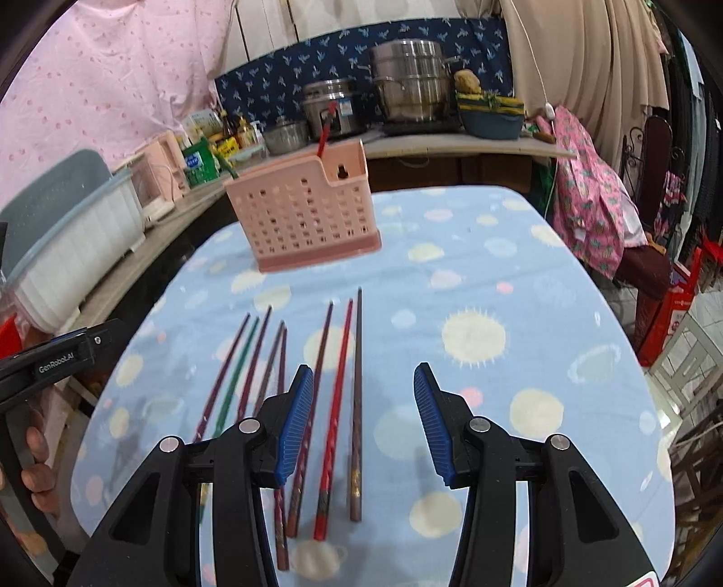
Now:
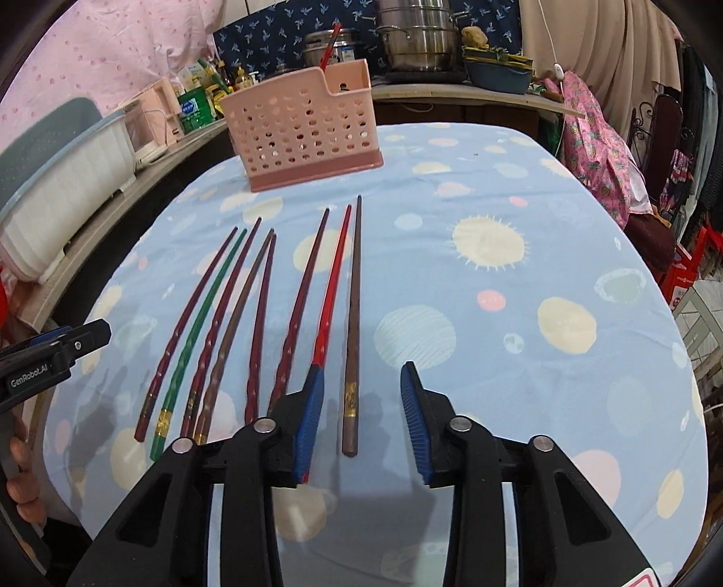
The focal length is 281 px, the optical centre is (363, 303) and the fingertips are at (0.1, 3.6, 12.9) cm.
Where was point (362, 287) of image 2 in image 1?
[363, 388]
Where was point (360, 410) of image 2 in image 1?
[363, 491]
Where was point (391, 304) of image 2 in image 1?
[388, 404]
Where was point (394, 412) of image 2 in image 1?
[392, 491]
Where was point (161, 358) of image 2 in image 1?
[193, 438]
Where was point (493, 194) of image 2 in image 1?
[482, 282]
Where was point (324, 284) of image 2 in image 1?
[331, 383]
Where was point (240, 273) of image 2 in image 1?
[257, 365]
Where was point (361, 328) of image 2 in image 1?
[363, 426]
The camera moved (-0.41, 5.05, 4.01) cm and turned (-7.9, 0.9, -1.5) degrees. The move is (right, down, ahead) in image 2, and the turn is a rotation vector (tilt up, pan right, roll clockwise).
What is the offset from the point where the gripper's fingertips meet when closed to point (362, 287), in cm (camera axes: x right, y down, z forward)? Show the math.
Same point in image 1: (363, 388)
Lens distortion: small
With the camera's turn undone = (363, 388) rotated by (7.9, -0.9, 1.5) degrees = (357, 347)
Parallax in y = 347 - 287 = 60 px
Pixels from centre = 347 - 303 = 44 px
Depth = (focal length * move down - pixels from centre * move ahead) / parallax = (281 * 5.05 - 44 * 4.01) / 60 = (1419.05 - 176.44) / 60 = 1242.61 / 60 = 20.7 cm
Right of the camera = (x - centre x) * depth / focal length = (362 - 363) * 20.7 / 281 = -0.1 cm
Down from the camera = (y - centre y) * depth / focal length = (287 - 303) * 20.7 / 281 = -1.2 cm
From the fingertips = (right, down, depth) - fingertips = (-0.1, -1.2, 20.7) - (0.1, 3.6, 12.9) = (-0.2, -4.8, 7.8) cm
Would closing now pinch that exact spot? no
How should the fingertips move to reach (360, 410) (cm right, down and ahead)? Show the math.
Same point in image 1: (363, 491)
Lens distortion: too large to triangulate
Estimated depth ≈ 14.3 cm
Right of the camera ≈ -0.1 cm
Down from the camera ≈ 5.7 cm
From the fingertips = (right, down, depth) - fingertips = (-0.1, 5.7, 14.3) - (0.1, 3.6, 12.9) = (-0.2, 2.1, 1.4) cm
Would closing now pinch that exact spot? no
